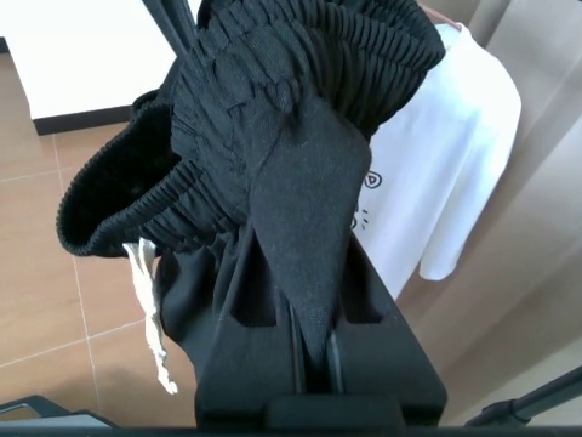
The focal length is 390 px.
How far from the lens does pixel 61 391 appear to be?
102.6 cm

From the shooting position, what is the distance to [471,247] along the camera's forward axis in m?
0.787

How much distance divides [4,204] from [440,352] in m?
1.541

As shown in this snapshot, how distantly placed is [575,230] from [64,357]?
1.251 metres

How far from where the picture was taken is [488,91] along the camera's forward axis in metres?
0.530

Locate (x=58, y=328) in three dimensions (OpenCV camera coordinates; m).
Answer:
(-0.713, 0.337, 1.136)

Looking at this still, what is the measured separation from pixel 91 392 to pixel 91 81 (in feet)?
4.090

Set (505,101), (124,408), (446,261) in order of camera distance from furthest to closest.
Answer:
1. (124,408)
2. (446,261)
3. (505,101)

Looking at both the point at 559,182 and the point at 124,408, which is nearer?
the point at 559,182

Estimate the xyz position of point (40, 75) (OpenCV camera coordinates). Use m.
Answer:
(-1.004, -0.572, 1.474)

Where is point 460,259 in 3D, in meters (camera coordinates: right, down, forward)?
(0.345, 0.084, 0.821)

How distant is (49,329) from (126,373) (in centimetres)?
28.2

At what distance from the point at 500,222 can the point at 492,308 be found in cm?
19.5

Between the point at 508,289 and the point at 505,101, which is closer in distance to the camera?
the point at 505,101

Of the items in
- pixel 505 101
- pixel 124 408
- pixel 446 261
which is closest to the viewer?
pixel 505 101

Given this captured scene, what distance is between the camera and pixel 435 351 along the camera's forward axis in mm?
1001

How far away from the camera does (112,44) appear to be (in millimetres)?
1528

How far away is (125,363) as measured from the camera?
1116 mm

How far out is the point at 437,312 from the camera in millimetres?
945

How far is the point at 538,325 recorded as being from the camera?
0.718 metres

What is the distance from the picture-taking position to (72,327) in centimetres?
114.9

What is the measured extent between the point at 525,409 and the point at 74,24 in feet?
5.685

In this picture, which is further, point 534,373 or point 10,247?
point 10,247
